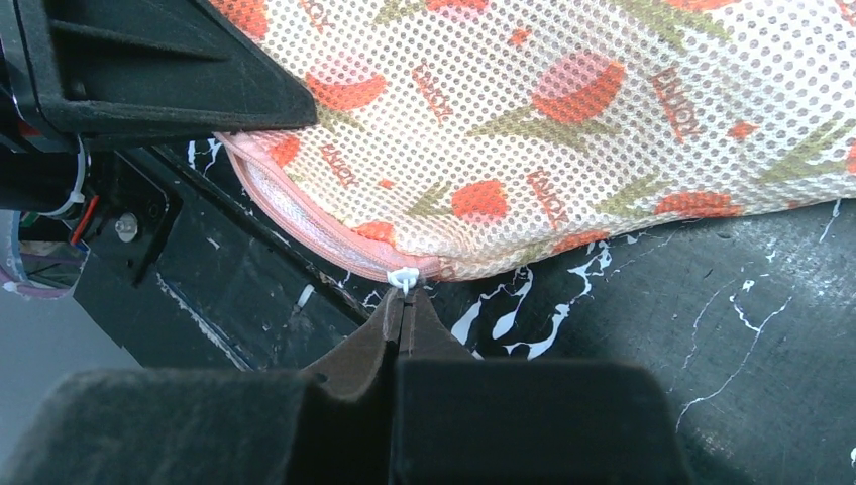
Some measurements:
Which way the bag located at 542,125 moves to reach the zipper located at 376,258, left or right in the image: left.
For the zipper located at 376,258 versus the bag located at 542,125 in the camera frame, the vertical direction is down.
